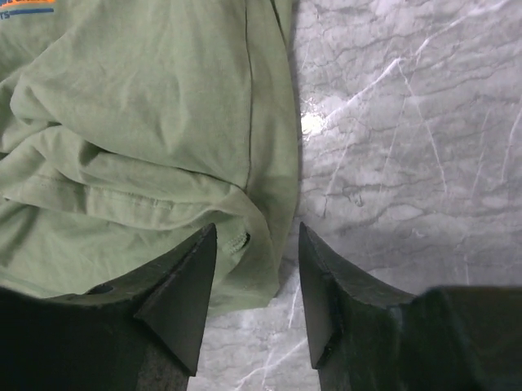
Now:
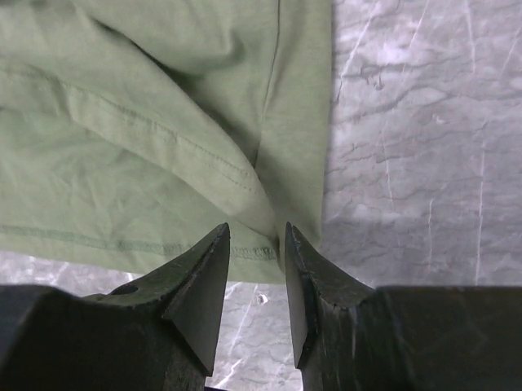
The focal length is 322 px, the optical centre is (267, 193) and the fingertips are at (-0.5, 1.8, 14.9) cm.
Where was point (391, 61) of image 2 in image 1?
[368, 182]
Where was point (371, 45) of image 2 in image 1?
[349, 168]
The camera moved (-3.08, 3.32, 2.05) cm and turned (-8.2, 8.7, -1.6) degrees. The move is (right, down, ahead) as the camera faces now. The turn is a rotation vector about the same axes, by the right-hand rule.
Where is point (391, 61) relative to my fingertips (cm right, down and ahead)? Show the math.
Match in image 1: (368, 182)
Lens distortion: small
Without the rotation = (368, 182) rotated by (8.2, -8.7, 1.6) degrees = (318, 139)
Parallax in y = 139 - 61 = 78 px
Pixels from centre = 139 - 193 = -54 px
Depth = (focal length · move down - pixels from centre · move ahead) / parallax = (322 · 3.32 - (-54) · 2.05) / 78 = (1069.04 - (-110.7)) / 78 = 1179.74 / 78 = 15.1 cm
Right of the camera = (x - centre x) · depth / focal length = (391 - 267) · 15.1 / 322 = 5.8 cm
Down from the camera = (y - centre y) · depth / focal length = (61 - 193) · 15.1 / 322 = -6.2 cm
From the fingertips = (right, down, depth) - fingertips = (5.8, -6.2, 15.1) - (-0.5, 1.8, 14.9) = (6.3, -8.0, 0.2) cm
Is that point where the fingertips would close? no
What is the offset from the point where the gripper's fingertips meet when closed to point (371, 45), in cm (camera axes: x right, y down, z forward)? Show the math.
Match in image 1: (349, 168)
Lens distortion: small
Without the rotation = (349, 168) rotated by (8.2, -8.7, 1.6) degrees = (301, 124)
Parallax in y = 124 - 45 = 79 px
Pixels from centre = 124 - 193 = -69 px
Depth = (focal length · move down - pixels from centre · move ahead) / parallax = (322 · 3.32 - (-69) · 2.05) / 79 = (1069.04 - (-141.45)) / 79 = 1210.49 / 79 = 15.3 cm
Right of the camera = (x - centre x) · depth / focal length = (371 - 267) · 15.3 / 322 = 4.9 cm
Down from the camera = (y - centre y) · depth / focal length = (45 - 193) · 15.3 / 322 = -7.0 cm
From the fingertips = (right, down, depth) - fingertips = (4.9, -7.0, 15.3) - (-0.5, 1.8, 14.9) = (5.4, -8.8, 0.4) cm
Is that point where the fingertips would close? no
